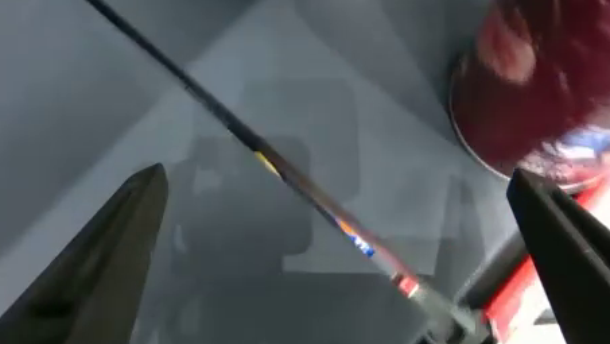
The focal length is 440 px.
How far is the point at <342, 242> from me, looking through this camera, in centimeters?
16.0
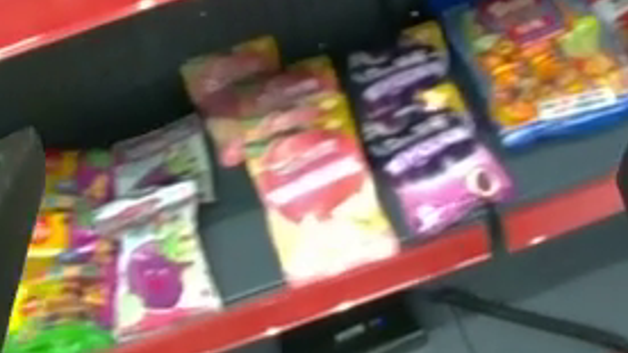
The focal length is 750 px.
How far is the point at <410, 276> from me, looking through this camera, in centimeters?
76.0
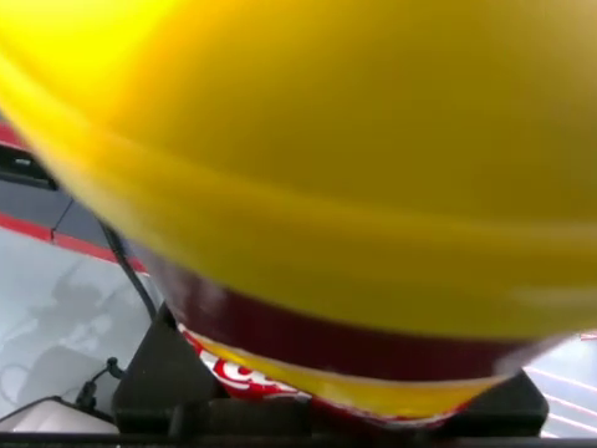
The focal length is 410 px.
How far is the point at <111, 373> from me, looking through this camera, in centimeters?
98.9
